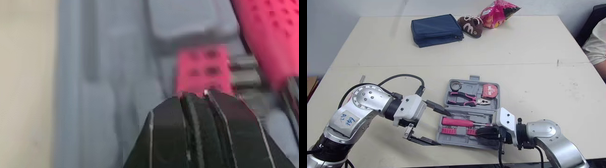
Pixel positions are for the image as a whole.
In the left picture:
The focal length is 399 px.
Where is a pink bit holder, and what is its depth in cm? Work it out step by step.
Pixel: (203, 66)
Endpoints: (177, 69), (229, 69)
Apparent size = 229 - 177 = 52 px
Actual size ≈ 1.6 cm
Depth = focal length × actual size / apparent size = 399 × 1.6 / 52 = 12.3 cm
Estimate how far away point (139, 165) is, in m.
0.067
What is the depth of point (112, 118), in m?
0.122
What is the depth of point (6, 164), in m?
0.132
